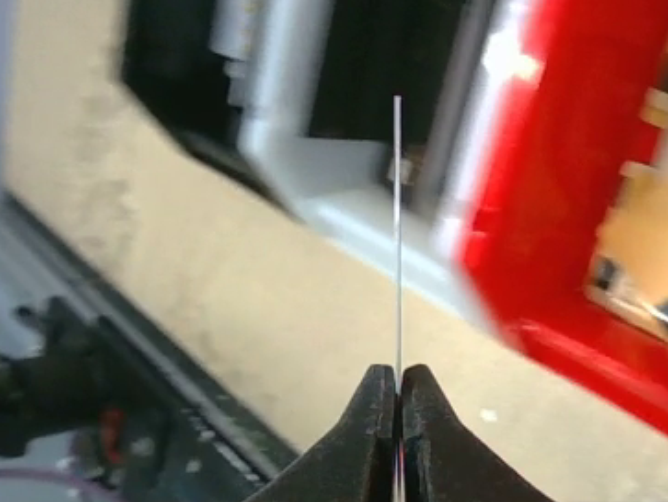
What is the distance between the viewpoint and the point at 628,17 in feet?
0.735

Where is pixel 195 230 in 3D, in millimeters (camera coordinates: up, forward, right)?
(13, 492, -90)

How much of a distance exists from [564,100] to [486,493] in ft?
0.562

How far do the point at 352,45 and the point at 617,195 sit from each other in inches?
5.18

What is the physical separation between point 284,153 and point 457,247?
11.1 centimetres

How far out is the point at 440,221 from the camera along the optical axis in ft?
1.039

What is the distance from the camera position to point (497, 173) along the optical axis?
221 millimetres

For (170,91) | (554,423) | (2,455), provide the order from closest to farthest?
(554,423)
(170,91)
(2,455)

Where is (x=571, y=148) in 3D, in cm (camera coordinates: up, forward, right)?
(3.4, 23.6, 7.9)

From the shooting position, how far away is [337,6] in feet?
1.002

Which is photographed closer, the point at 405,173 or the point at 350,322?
the point at 405,173

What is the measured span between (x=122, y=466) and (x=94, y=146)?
252 millimetres

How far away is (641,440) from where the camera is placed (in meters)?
0.270

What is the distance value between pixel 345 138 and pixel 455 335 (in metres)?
0.105

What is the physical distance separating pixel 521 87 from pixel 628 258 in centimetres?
8.5

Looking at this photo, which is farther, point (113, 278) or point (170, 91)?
point (113, 278)

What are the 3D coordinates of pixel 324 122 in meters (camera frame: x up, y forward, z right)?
(0.056, 0.325, -0.003)

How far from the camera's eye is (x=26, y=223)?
711 millimetres

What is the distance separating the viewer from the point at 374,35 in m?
0.326

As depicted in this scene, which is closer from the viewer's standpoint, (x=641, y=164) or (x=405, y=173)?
(x=641, y=164)

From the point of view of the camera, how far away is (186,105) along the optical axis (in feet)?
1.384

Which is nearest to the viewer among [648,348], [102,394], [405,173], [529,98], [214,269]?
[529,98]

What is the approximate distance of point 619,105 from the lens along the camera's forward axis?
243 mm
